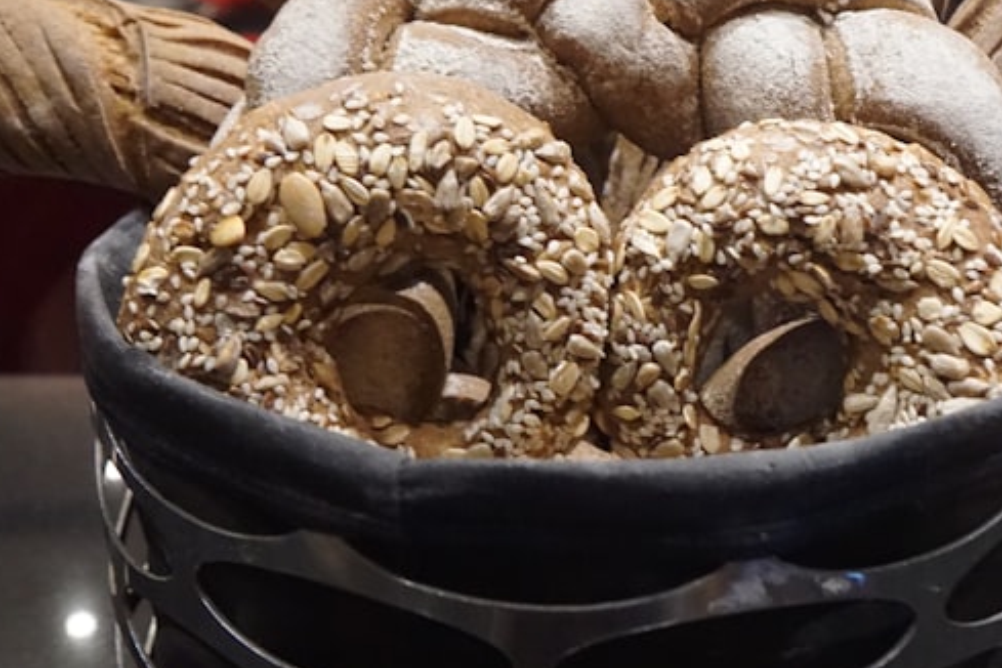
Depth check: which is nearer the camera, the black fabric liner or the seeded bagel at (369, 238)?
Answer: The black fabric liner is closer.
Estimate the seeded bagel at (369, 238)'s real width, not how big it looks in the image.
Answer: Probably around 0.115 metres.
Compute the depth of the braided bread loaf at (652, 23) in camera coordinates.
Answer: About 0.494 metres from the camera.
